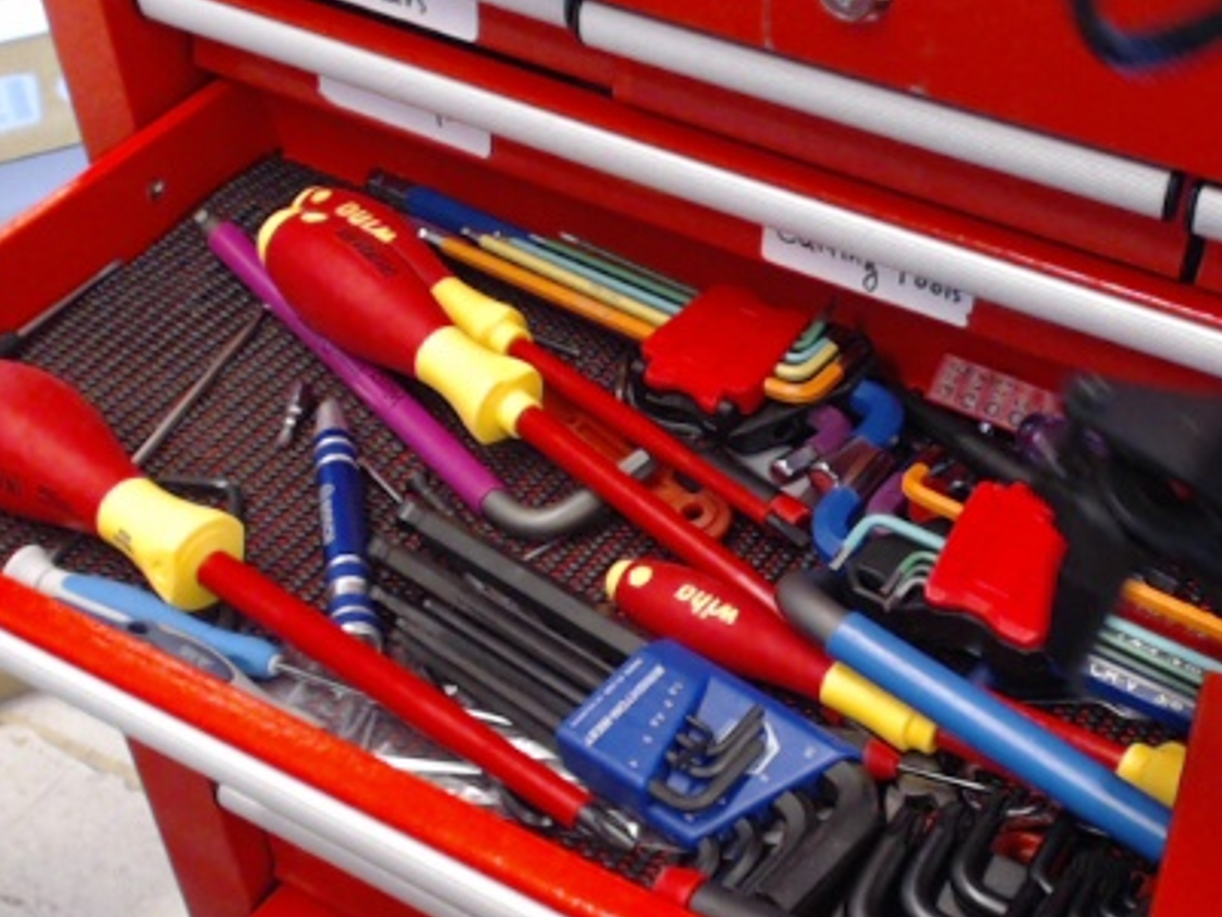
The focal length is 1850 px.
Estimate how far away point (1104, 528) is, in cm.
35.9
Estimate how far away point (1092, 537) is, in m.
0.362
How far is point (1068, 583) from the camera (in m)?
0.374
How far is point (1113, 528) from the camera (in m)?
0.359
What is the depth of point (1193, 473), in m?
0.348
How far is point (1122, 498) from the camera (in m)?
0.360
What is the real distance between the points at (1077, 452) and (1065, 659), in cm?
5.0
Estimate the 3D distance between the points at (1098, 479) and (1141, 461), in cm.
0.9
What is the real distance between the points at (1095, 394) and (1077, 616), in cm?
4.9
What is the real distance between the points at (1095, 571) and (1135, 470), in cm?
2.2
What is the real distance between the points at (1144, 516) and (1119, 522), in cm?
0.8
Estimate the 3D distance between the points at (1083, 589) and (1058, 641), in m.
0.019
